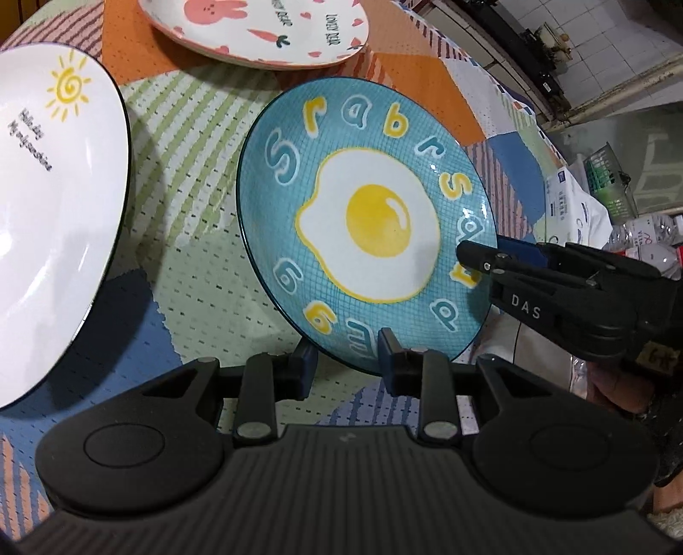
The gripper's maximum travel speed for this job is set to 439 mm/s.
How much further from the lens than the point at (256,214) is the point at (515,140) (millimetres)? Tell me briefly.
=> Estimated 227 millimeters.
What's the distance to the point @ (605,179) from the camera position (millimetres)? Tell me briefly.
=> 370 millimeters, roughly.
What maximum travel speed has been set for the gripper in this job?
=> 439 mm/s
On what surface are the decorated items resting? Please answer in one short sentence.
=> They are resting on a multicoloured, patterned cloth.
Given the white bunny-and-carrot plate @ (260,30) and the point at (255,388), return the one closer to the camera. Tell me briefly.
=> The point at (255,388), by the look of it.
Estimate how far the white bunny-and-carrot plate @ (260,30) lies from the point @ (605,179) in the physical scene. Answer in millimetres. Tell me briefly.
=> ~518 millimeters
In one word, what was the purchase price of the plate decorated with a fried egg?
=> Unknown
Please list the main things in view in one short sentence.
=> Three decorated plates, a patterned cloth, a black robotic gripper, a white package and some clear plastic bottles are in view.
